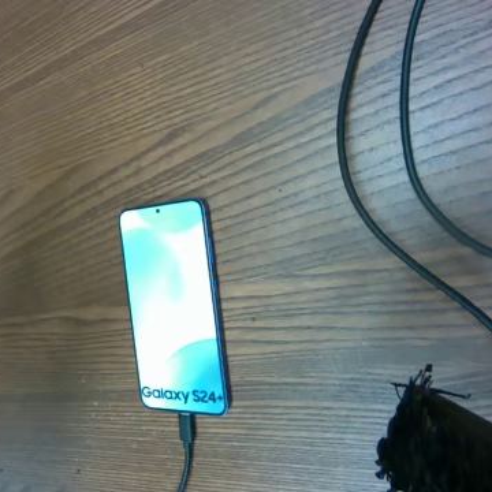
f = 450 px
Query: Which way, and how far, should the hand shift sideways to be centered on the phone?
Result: left: 0.8 cm
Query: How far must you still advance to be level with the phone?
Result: ~21.3 cm
